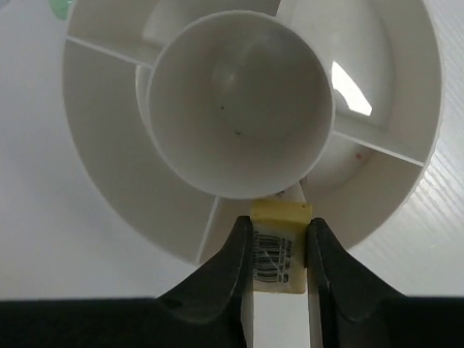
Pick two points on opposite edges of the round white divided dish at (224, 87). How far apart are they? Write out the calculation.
Real size ~ 15.1 cm
Edge pixels: (63, 87), (440, 87)
Size in pixels = 440 - 63 = 377 px
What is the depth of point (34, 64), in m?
0.24
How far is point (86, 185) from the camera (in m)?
0.26
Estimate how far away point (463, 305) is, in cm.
3.4
